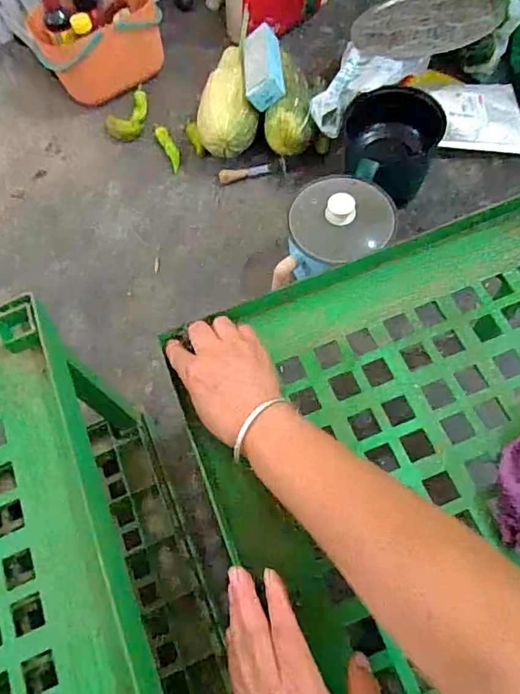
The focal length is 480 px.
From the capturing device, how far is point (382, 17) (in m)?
0.981

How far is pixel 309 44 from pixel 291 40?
4.5 cm

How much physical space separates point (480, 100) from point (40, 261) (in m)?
0.928

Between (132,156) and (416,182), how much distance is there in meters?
0.608

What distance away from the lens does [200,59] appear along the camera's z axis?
1.326 meters

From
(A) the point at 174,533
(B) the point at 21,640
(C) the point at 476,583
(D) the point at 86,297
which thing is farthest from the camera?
(D) the point at 86,297

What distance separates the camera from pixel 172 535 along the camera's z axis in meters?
0.690

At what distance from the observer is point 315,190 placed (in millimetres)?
764

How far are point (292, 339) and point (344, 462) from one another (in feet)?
0.575

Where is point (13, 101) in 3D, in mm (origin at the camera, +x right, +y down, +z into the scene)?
(-612, -609, 1192)

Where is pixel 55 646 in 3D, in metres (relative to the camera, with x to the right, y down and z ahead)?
(-0.156, 0.229, 0.367)

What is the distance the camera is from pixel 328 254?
2.489 ft

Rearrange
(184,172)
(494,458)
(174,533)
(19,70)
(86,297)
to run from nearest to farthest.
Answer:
(494,458), (174,533), (86,297), (184,172), (19,70)

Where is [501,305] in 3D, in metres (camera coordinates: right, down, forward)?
(0.245, -0.042, 0.488)

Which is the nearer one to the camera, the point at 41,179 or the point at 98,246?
the point at 98,246

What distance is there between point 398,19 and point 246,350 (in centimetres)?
90.0

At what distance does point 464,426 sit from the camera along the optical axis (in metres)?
0.441

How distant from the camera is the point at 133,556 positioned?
2.214ft

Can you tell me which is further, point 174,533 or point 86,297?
point 86,297

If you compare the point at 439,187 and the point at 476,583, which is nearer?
the point at 476,583

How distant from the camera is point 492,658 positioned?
0.745 feet

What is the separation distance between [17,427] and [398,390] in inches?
14.09

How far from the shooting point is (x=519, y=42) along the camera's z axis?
107.2 centimetres
